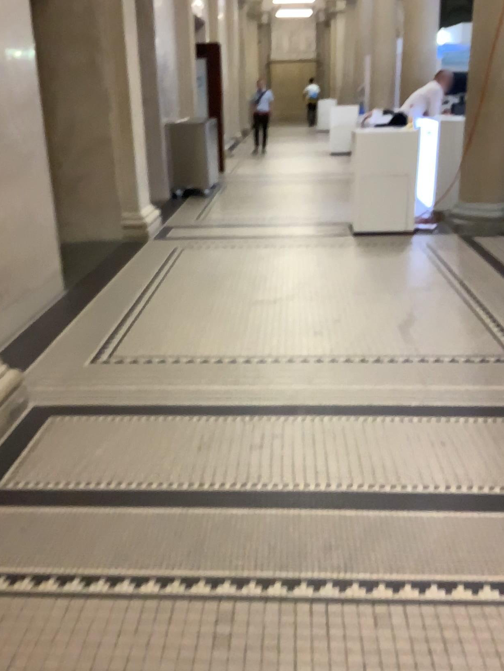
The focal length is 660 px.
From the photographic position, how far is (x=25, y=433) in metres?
2.95

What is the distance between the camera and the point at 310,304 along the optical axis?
180 inches

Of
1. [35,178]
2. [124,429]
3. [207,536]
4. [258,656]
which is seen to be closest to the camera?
[258,656]

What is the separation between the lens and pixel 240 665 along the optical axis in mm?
1785

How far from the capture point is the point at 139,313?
445cm

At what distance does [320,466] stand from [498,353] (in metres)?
1.56

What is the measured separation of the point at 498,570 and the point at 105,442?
163cm

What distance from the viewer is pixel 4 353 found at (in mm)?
3834

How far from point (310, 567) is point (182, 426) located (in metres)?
1.09

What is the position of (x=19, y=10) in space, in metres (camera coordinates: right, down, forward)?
(-1.46, -2.04, 4.08)

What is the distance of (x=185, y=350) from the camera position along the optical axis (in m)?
3.85

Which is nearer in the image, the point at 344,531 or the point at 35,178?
the point at 344,531

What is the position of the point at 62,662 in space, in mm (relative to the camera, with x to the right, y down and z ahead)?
(-501, 866, 1783)

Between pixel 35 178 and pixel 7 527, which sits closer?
pixel 7 527

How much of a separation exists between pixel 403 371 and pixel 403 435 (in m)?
0.68

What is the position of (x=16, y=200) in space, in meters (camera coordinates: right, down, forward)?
(-1.48, -0.85, 4.12)

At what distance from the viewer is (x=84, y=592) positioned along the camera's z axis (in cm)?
201

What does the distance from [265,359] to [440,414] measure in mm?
1051

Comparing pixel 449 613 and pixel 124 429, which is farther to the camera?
pixel 124 429

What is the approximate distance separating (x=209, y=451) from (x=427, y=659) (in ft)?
4.14

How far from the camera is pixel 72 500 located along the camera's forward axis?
2.46 meters

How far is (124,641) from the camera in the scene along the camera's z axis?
1835 mm

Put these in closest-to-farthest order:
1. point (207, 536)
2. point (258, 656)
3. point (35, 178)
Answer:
point (258, 656), point (207, 536), point (35, 178)
